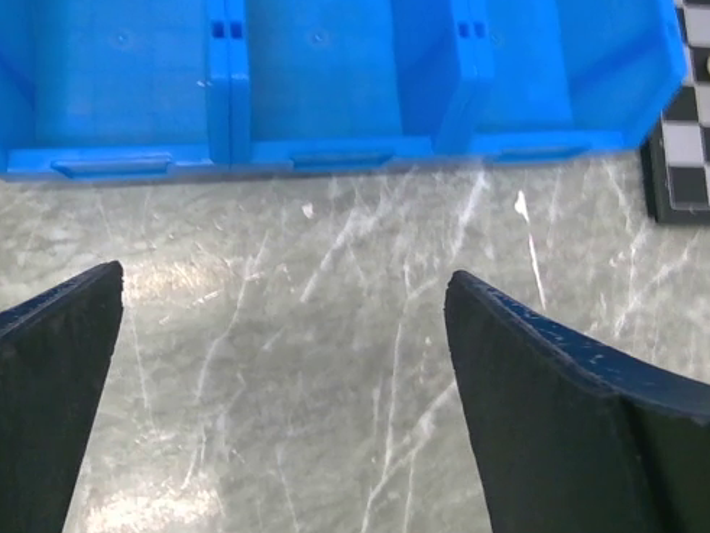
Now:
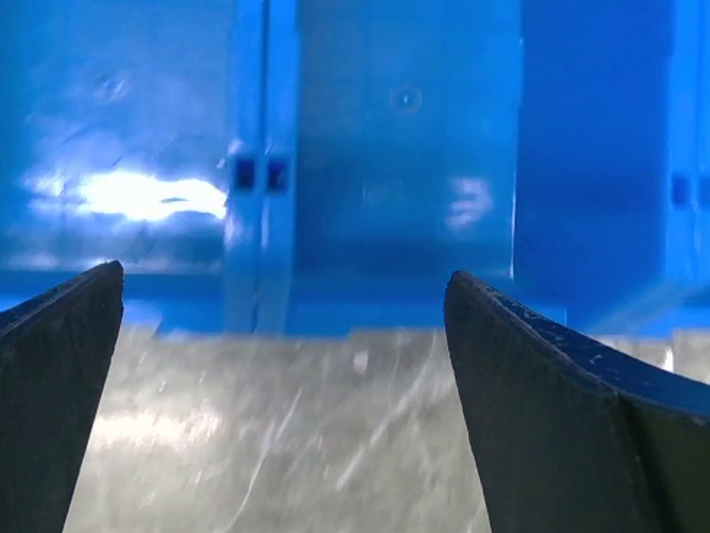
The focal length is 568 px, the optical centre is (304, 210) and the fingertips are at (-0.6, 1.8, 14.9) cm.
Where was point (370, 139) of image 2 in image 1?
[297, 62]
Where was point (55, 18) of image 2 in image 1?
[86, 0]
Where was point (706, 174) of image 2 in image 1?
[477, 22]
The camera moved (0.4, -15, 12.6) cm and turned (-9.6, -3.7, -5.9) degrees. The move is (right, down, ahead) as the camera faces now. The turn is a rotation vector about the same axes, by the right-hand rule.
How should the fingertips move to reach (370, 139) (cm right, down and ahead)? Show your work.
Same point in image 1: (297, 62)
Lens distortion: small
Corrected for the turn = (297, 62) rotated by (9.6, 3.7, 5.9) degrees = (356, -44)
Disparity in y = -44 − 139 = -183 px
Pixels from centre = -44 − 210 = -254 px
Depth = (focal length × move down − pixels from centre × move ahead) / disparity = (568 × (-15) − (-254) × 12.6) / (-183) = (-8520 − (-3200.4)) / (-183) = -5319.6 / (-183) = 29.1 cm
Right of the camera = (x − centre x) × depth / focal length = (370 − 304) × 29.1 / 568 = 3.4 cm
Down from the camera = (y − centre y) × depth / focal length = (139 − 210) × 29.1 / 568 = -3.6 cm
Offset = (right, down, depth) − fingertips = (3.4, -3.6, 29.1) − (-0.6, 1.8, 14.9) = (4.0, -5.4, 14.2) cm
Between the fingers? no
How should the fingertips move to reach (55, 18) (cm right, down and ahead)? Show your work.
Same point in image 1: (86, 0)
Lens distortion: small
Corrected for the turn = (86, 0) rotated by (9.6, 3.7, 5.9) degrees = (140, -132)
Disparity in y = -132 − 18 = -150 px
Pixels from centre = -132 − 210 = -342 px
Depth = (focal length × move down − pixels from centre × move ahead) / disparity = (568 × (-15) − (-342) × 12.6) / (-150) = (-8520 − (-4309.2)) / (-150) = -4210.8 / (-150) = 28.1 cm
Right of the camera = (x − centre x) × depth / focal length = (55 − 304) × 28.1 / 568 = -12.3 cm
Down from the camera = (y − centre y) × depth / focal length = (18 − 210) × 28.1 / 568 = -9.5 cm
Offset = (right, down, depth) − fingertips = (-12.3, -9.5, 28.1) − (-0.6, 1.8, 14.9) = (-11.7, -11.3, 13.2) cm
Between the fingers? no
